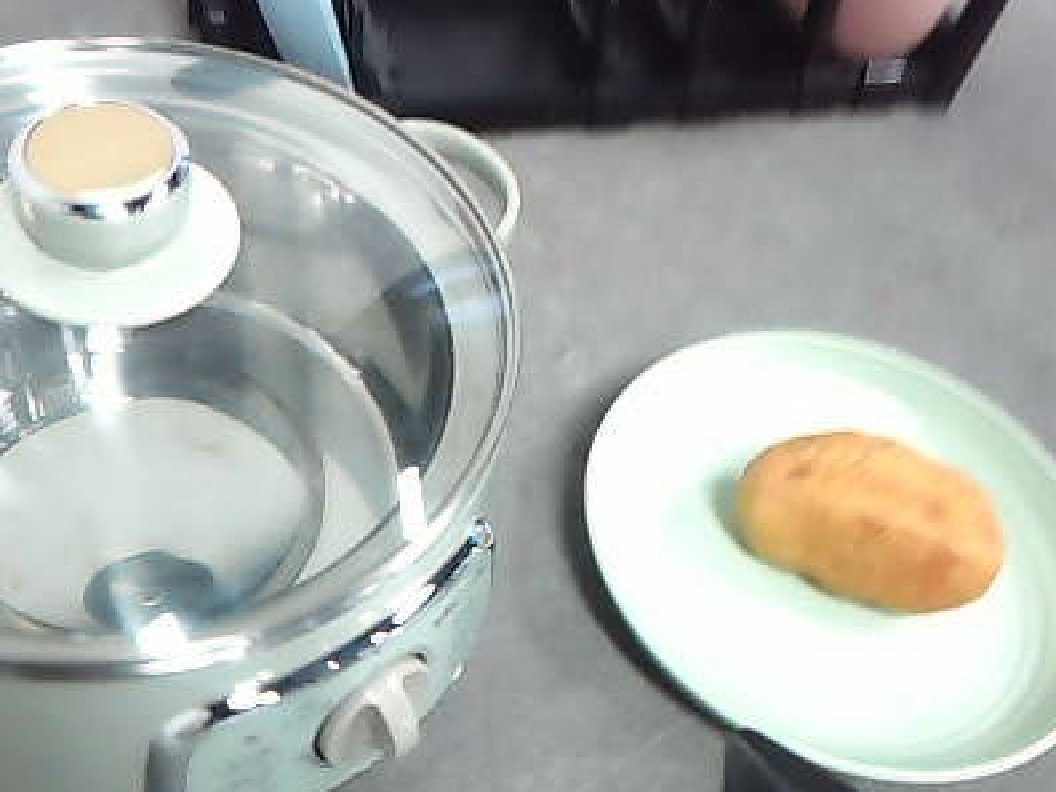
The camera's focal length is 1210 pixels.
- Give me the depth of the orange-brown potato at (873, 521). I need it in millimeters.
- about 439 mm
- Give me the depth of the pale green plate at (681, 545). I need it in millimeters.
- about 488 mm
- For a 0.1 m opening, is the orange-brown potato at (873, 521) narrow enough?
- yes
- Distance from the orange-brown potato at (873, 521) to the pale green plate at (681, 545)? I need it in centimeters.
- about 7.5 cm
